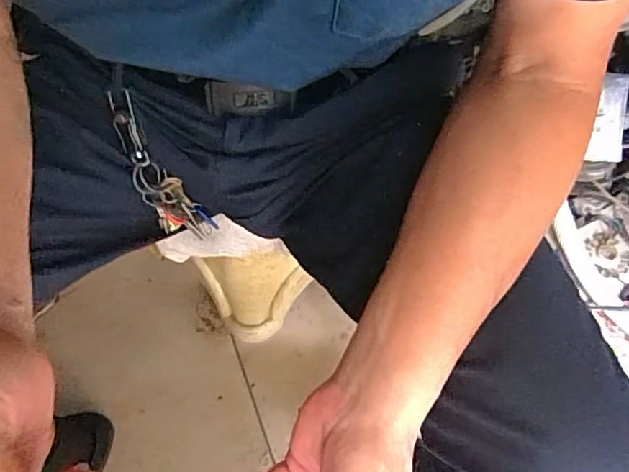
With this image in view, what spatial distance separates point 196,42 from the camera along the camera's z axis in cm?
32.2

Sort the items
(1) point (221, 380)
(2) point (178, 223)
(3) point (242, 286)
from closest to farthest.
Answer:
(2) point (178, 223), (3) point (242, 286), (1) point (221, 380)

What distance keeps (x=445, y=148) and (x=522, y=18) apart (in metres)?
0.088

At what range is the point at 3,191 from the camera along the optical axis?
1.045 ft

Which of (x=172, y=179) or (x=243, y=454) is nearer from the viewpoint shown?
(x=172, y=179)

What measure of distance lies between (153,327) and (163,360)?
0.181 feet

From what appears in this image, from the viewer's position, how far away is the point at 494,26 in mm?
338

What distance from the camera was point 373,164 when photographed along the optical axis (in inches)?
17.80

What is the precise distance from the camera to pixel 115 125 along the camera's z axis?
438 millimetres

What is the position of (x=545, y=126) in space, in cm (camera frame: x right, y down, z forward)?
(14.0, -6.7, 32.0)

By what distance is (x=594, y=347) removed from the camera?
317 mm

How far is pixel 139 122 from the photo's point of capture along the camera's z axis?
437 mm

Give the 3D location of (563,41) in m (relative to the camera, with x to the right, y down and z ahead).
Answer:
(0.146, -0.114, 0.308)

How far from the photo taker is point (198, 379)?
0.797 metres

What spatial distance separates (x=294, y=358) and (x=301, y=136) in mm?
475

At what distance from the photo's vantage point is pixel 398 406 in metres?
0.283

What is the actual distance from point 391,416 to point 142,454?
576 mm

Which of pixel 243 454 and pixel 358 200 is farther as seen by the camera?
pixel 243 454

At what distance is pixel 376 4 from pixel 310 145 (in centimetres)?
17.3

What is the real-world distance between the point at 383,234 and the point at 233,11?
0.223m

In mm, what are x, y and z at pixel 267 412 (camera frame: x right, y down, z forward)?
(-70, 262, 780)

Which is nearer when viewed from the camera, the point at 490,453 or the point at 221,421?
the point at 490,453

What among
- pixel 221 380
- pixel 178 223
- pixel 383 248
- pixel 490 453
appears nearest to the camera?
pixel 490 453
